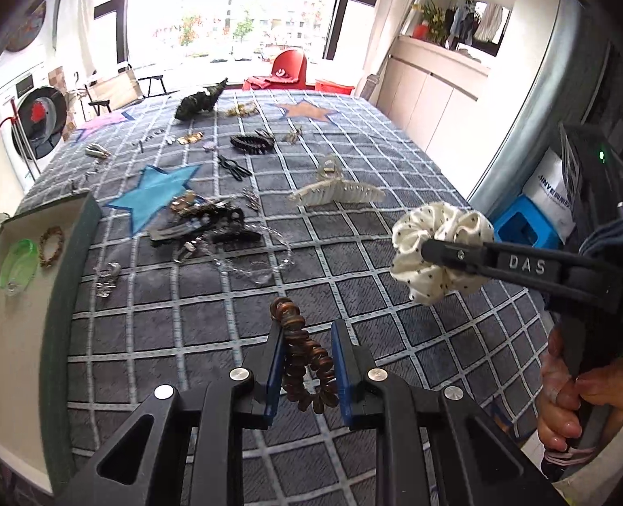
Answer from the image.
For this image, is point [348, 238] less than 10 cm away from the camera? No.
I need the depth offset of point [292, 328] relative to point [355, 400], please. Taking point [355, 400] as the reference, point [292, 328] is farther away by 4.3 cm.
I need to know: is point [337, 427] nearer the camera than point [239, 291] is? Yes.
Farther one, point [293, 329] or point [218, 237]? Between point [293, 329] and point [218, 237], the one lying at greater depth is point [218, 237].
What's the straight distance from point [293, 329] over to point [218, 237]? The distance of point [293, 329] from point [218, 237] is about 12.9 cm.
